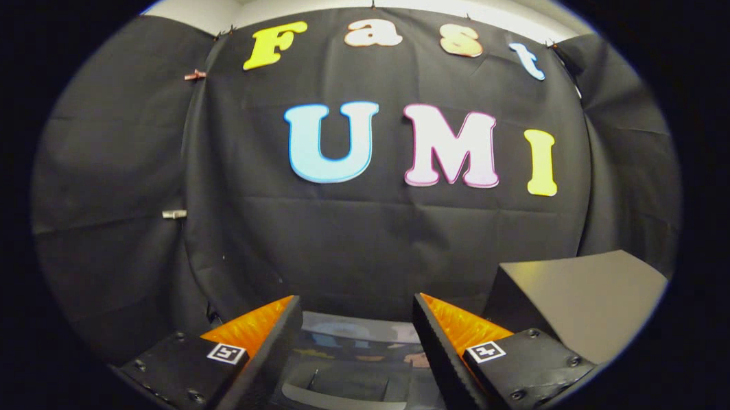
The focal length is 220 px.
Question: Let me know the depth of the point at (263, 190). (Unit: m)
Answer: Somewhere near 0.735 meters.

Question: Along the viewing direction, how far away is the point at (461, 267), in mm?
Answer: That's 724 millimeters.

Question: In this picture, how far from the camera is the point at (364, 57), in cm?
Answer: About 68.8 centimeters.

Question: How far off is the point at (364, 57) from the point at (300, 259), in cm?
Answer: Estimated: 90.2 centimeters.

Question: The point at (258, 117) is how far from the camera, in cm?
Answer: Around 71.9 centimeters.

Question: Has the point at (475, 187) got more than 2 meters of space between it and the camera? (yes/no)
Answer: No

